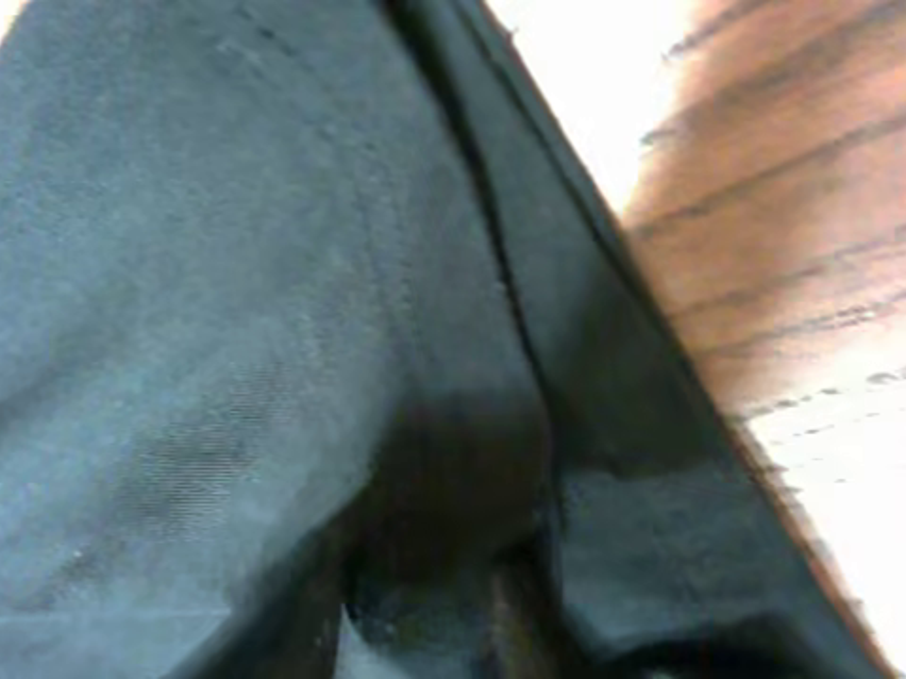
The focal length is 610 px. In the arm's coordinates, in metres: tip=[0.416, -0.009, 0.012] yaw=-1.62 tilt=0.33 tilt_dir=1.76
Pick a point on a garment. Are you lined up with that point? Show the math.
Garment: at (250, 376)
Going straight down, the gripper lands at: (427, 510)
Error right in the image ≈ -0.033 m
Error up in the image ≈ 0.019 m
Image right, in the arm's axes = (cos(yaw), sin(yaw)) = (cos(-1.62), sin(-1.62)) = (-0.049, -0.999)
Image up, in the arm's axes = (-sin(yaw), cos(yaw)) = (0.999, -0.049)
Move = error right · image right + error up · image up = -0.033 · (-0.049, -0.999) + 0.019 · (0.999, -0.049) = (0.021, 0.032) m
Target = tip + move = (0.416, -0.009) + (0.021, 0.032) = (0.437, 0.023) m
Distance to move = √(0.021² + 0.032²) = 0.038 m
Lined up (within 0.02 m)? 0.038 ≥ 0.02, so no
